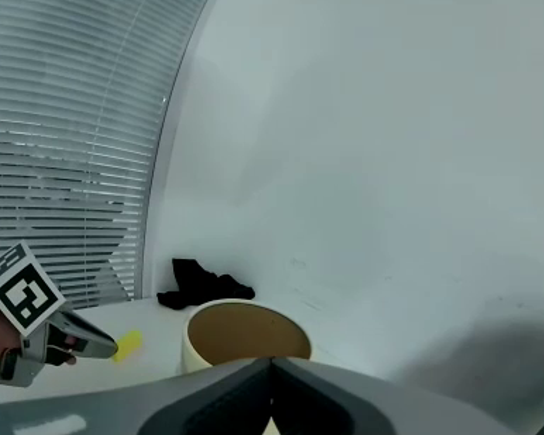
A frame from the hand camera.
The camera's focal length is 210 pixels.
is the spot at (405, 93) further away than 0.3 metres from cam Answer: Yes
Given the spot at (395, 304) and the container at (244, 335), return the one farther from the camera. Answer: spot at (395, 304)
